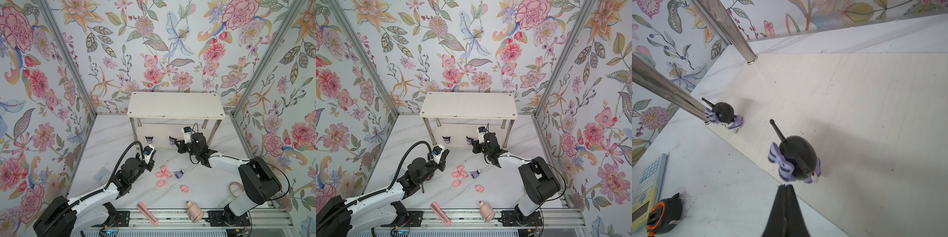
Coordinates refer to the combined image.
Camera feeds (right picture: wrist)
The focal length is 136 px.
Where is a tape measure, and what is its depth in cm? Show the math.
Location: (664, 216)
Edges: (655, 205), (669, 230)
Size in the image = √((669 − 655)² + (230 − 205)²) = 29 px
True size ≈ 5.6 cm
Depth = focal length × true size / size in the image = 136 × 5.6 / 29 = 26.3 cm
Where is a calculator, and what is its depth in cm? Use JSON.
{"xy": [645, 193], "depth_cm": 34.2}
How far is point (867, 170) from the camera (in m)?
0.13
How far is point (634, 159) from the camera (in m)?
0.52
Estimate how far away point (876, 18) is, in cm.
33.6
